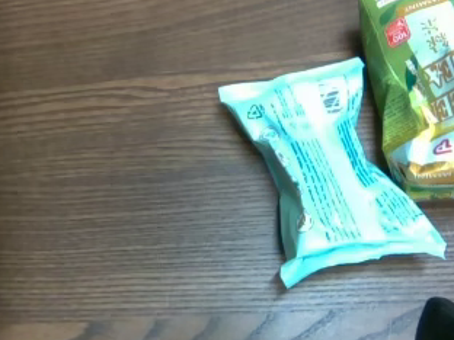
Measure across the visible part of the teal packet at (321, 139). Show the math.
Physical size ~ 11.4 cm
Edge pixels: (299, 73), (362, 260)
Size in the image = sqrt((362 - 299)**2 + (260 - 73)**2) = 197 px
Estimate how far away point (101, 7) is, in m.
0.367
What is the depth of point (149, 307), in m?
0.272
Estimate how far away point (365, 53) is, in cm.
29.1
